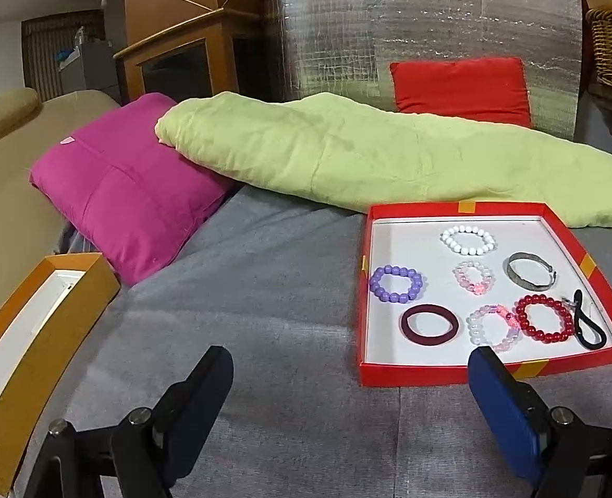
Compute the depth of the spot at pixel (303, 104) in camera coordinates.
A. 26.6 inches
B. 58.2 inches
A.
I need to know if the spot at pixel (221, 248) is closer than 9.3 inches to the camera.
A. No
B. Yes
A.
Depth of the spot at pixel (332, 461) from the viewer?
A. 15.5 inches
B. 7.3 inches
B.
